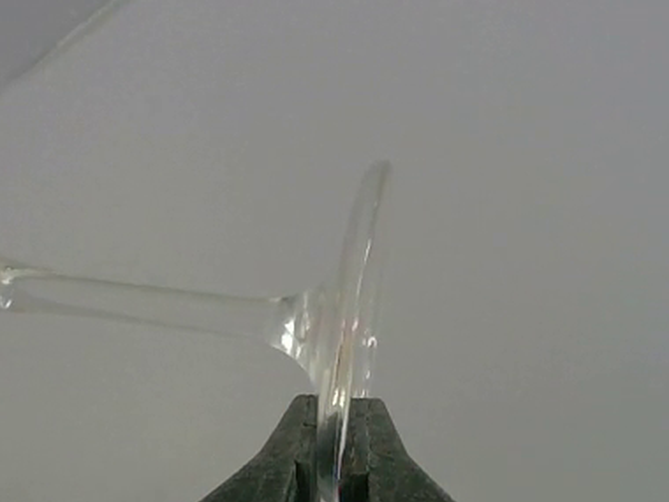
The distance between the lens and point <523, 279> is 33.6 cm.
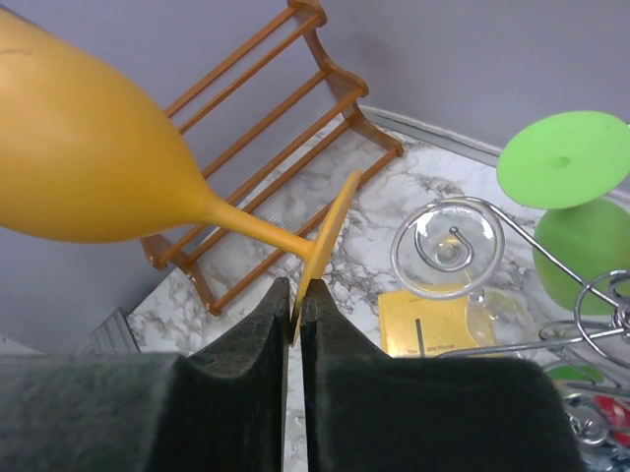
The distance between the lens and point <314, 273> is 12.7 cm.
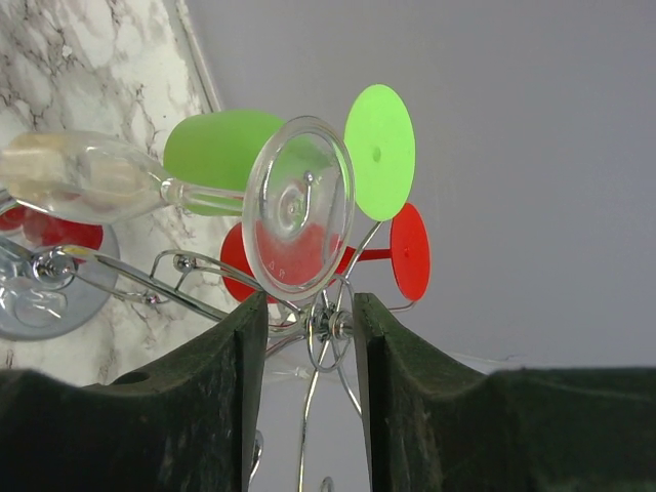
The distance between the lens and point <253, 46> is 50.7 cm.
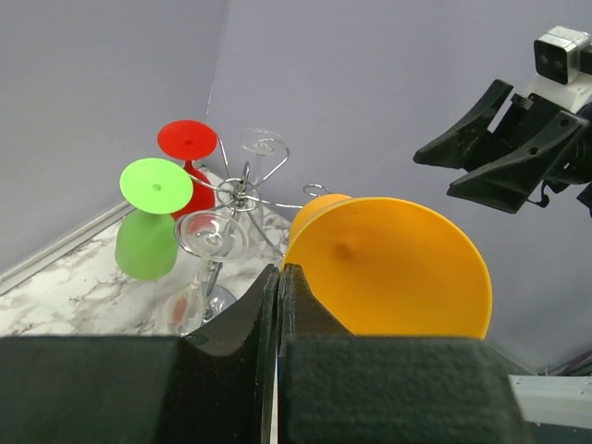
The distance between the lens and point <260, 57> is 77.2 cm.
